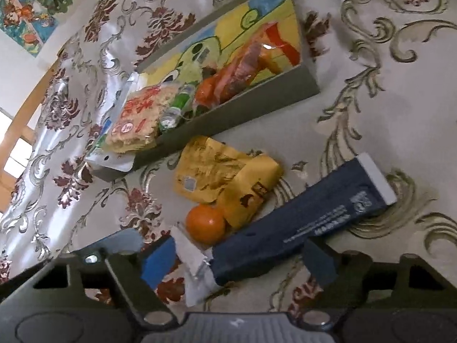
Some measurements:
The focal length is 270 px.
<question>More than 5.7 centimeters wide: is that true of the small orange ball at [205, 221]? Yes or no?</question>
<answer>no</answer>
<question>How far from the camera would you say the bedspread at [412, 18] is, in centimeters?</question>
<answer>18</answer>
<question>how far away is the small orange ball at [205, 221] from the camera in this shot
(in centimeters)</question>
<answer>22</answer>
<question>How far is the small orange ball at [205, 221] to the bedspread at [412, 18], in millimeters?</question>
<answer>265</answer>
